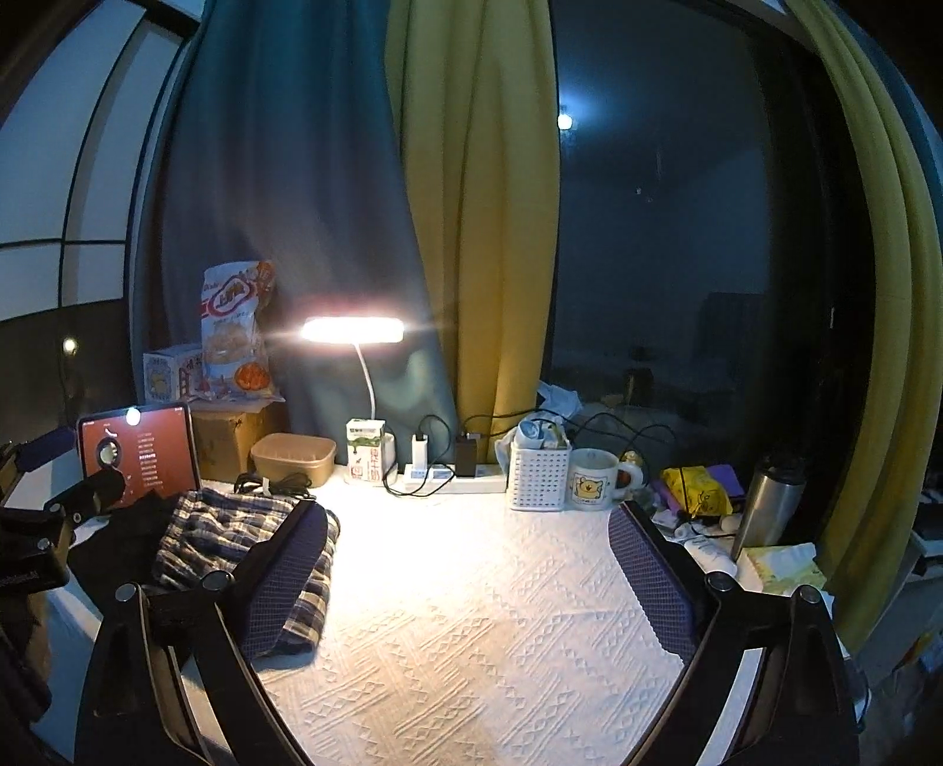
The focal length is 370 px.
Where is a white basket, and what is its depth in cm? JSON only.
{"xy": [538, 472], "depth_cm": 57.4}
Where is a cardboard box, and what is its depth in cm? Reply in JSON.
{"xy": [224, 435], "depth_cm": 55.1}
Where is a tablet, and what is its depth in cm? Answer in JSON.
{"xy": [158, 469], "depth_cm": 44.6}
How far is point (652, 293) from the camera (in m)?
0.766
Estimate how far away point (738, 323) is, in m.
0.752
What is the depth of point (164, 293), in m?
0.588
